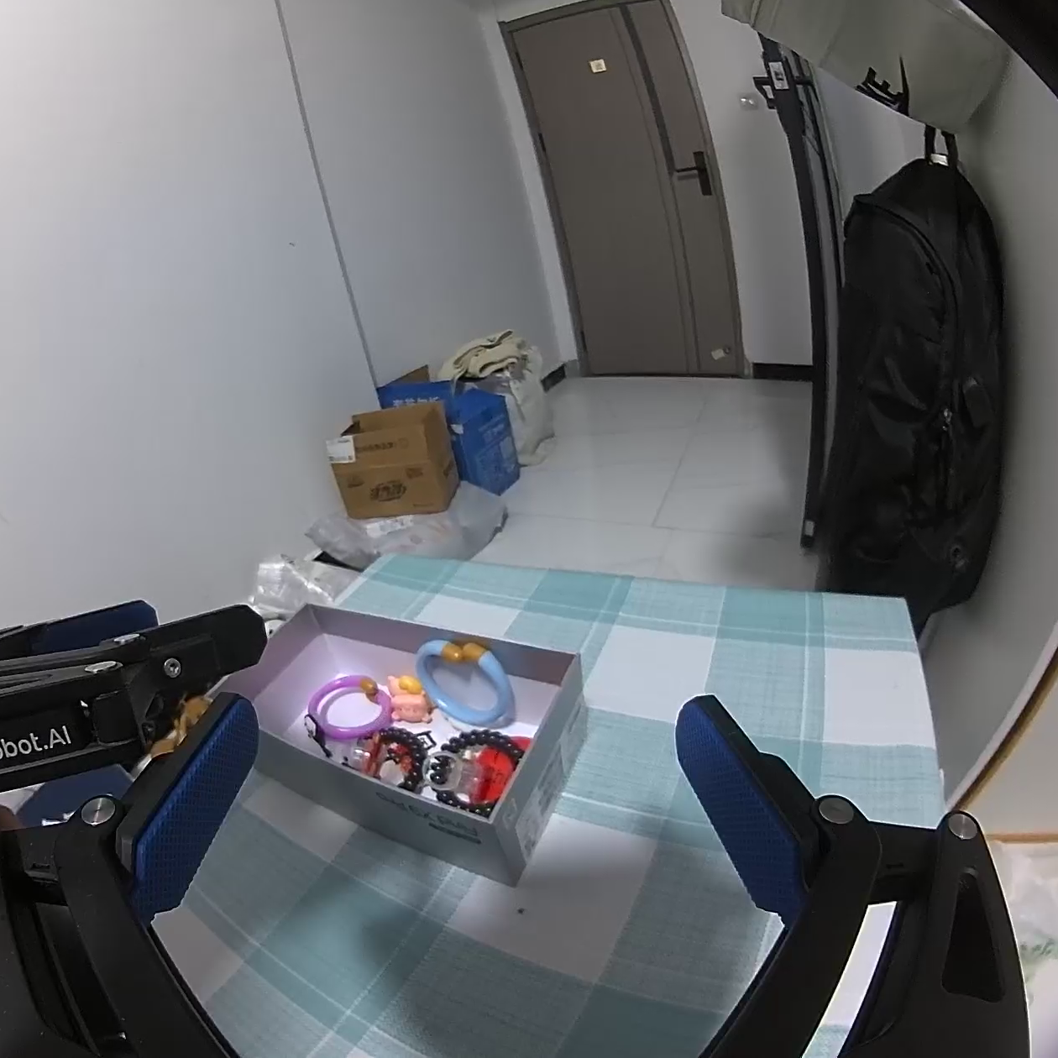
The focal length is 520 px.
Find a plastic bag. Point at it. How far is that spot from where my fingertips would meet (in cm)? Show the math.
Where the fingertips would meet: at (473, 692), depth ≈ 12.9 cm
Plastic bag: at (458, 532), depth ≈ 119.9 cm
Forward = object depth − fingertip depth = 119.9 − 12.9 = 107.0 cm
Right of the fingertips ≈ -2.7 cm
Down from the fingertips ≈ -7.5 cm
Straight-line distance = √(forward² + right² + down²) = √(107.0² + (-2.7)² + (-7.5)²) = 107.3 cm
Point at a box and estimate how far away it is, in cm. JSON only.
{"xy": [322, 642], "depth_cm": 33.2}
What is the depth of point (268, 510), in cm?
114.7
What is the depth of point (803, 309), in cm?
176.1
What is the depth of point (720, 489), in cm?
128.5
